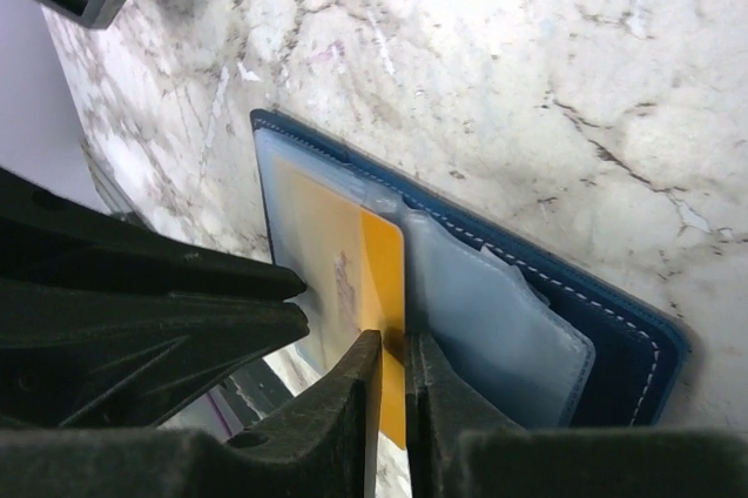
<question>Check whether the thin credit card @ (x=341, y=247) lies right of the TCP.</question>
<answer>no</answer>
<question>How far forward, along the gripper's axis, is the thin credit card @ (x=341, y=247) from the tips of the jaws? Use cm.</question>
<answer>2.4</answer>
